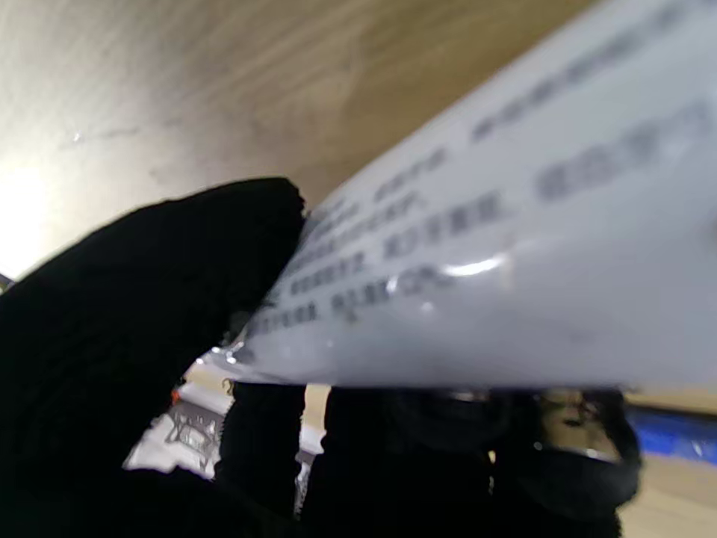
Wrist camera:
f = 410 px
Query: What's the camera's distance to the spot at pixel 333,137?
Result: ~0.094 m.
Query: i need the depth for the spot at pixel 206,21
Result: ~0.080 m.
Query: For the spot at pixel 96,113 and the spot at pixel 373,131, which is farther from the camera?
Result: The spot at pixel 96,113.
